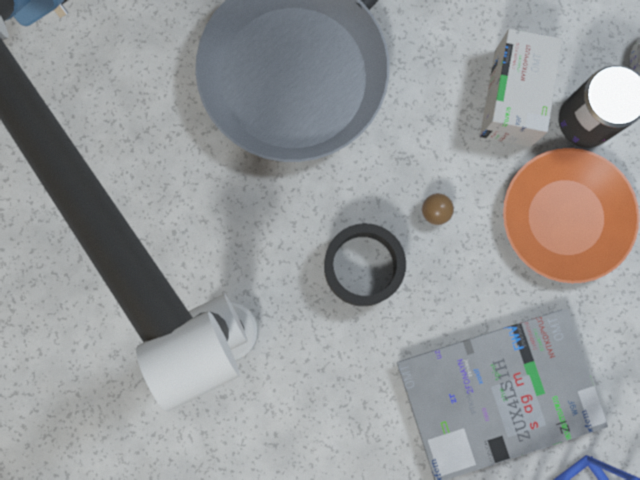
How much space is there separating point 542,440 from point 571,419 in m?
0.04

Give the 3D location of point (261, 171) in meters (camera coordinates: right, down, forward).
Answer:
(-0.074, -0.087, 1.029)

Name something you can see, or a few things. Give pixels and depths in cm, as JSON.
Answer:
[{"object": "pan", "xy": [292, 74], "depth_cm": 104.0}, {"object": "can", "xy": [601, 107], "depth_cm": 92.8}]

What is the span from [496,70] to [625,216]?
242 mm

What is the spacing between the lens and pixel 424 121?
103.8cm

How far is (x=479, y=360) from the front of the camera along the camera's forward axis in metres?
0.98

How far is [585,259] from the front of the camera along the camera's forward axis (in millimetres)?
1009

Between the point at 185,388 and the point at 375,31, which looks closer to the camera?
the point at 185,388

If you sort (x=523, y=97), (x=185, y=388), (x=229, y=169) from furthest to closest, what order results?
(x=229, y=169) → (x=523, y=97) → (x=185, y=388)

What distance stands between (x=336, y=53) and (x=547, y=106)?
0.27 metres

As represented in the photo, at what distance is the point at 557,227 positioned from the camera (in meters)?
1.02

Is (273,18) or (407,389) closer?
(407,389)

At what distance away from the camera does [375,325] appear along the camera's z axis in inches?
39.63

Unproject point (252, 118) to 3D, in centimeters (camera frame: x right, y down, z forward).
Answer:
(-8.6, -15.5, 103.3)

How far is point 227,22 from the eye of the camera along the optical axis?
3.364 feet

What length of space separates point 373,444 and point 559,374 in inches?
9.48

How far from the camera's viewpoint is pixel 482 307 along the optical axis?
1.01 m

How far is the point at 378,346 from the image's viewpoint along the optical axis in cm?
100.3
